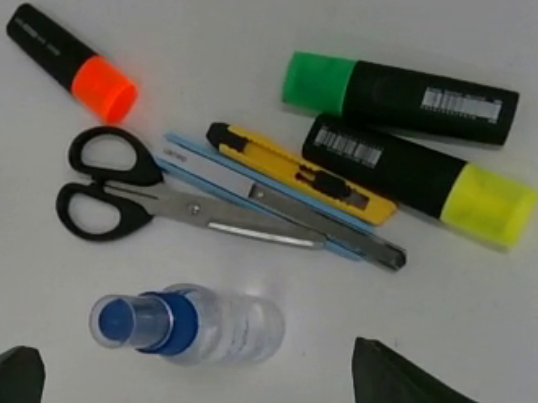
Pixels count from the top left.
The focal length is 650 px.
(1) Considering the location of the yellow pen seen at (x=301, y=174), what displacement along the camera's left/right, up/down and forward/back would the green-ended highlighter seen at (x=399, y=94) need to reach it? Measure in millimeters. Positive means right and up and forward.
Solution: (-40, -32, 26)
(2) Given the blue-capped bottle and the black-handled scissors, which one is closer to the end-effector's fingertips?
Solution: blue-capped bottle
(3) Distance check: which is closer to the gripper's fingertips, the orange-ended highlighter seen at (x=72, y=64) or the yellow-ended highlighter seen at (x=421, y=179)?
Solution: yellow-ended highlighter
